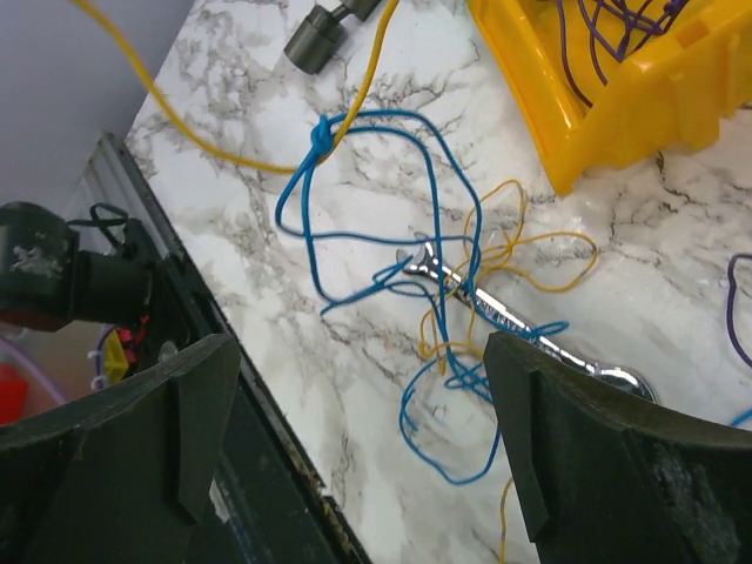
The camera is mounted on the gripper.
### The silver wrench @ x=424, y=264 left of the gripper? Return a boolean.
false

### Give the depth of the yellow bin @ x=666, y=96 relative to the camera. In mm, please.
approximately 147 mm

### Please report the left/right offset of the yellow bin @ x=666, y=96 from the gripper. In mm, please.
99 mm right

